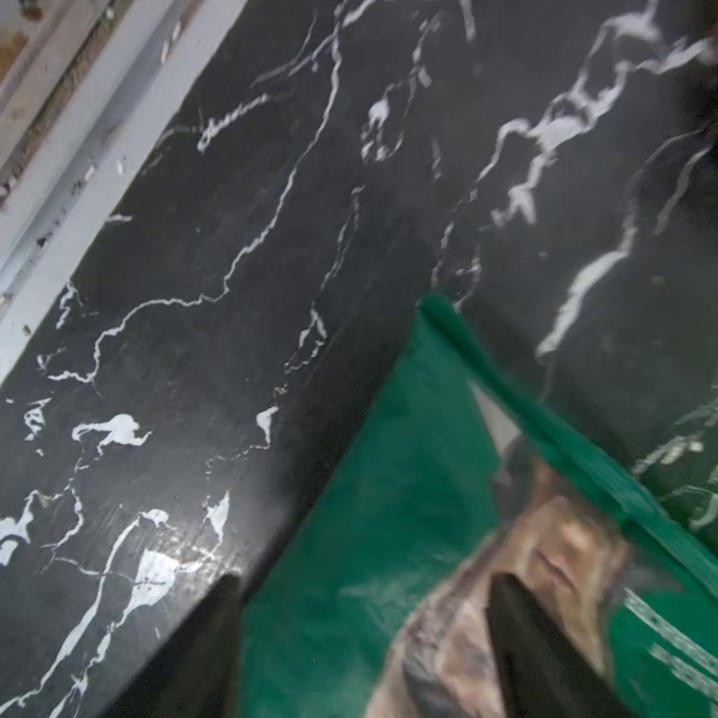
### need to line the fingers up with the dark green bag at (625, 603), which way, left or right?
Right.

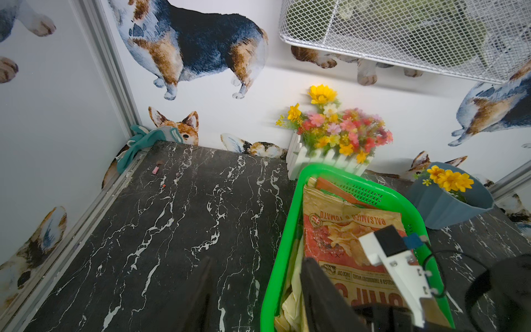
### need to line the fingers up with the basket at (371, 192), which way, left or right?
Right.

